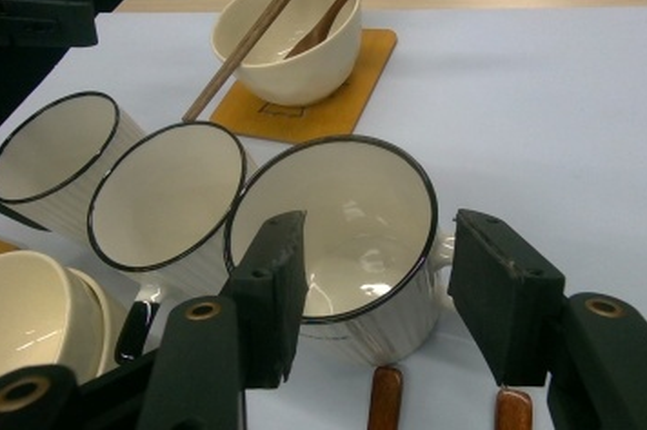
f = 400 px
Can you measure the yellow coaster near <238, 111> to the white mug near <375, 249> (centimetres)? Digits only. 19.4
